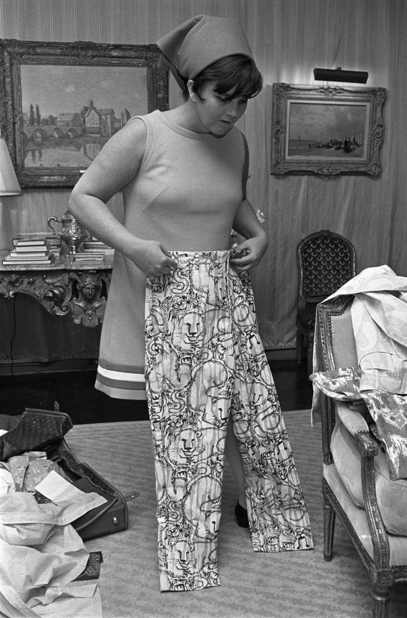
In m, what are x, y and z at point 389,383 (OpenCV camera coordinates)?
(0.70, 0.28, 2.29)

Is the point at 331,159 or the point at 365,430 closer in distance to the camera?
the point at 365,430

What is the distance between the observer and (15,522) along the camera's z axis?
7.78ft

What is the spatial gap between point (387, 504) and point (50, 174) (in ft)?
12.7

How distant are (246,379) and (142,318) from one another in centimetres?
49

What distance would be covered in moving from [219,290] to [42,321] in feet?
10.3

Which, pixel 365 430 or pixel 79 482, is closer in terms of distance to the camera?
pixel 365 430

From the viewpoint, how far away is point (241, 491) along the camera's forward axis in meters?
2.74

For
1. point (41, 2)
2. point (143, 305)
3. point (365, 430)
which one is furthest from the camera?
point (41, 2)

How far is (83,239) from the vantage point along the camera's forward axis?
4.52 meters

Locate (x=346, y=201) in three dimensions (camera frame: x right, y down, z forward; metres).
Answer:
(1.29, -0.97, 5.47)

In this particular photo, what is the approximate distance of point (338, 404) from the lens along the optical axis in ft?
7.38

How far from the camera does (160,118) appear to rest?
2242mm

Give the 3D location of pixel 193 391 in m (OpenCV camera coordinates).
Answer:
(-0.04, 0.32, 2.37)

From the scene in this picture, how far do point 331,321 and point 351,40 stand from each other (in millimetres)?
3682

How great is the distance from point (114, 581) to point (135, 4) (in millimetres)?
4258

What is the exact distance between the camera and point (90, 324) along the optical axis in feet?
14.0

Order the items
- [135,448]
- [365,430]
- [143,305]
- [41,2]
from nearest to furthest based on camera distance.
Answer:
[365,430] < [143,305] < [135,448] < [41,2]

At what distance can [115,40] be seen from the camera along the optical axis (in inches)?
190

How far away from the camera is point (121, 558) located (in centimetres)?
253

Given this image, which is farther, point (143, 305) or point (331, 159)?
point (331, 159)

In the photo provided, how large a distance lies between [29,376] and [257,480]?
3031 mm

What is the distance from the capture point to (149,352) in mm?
2377
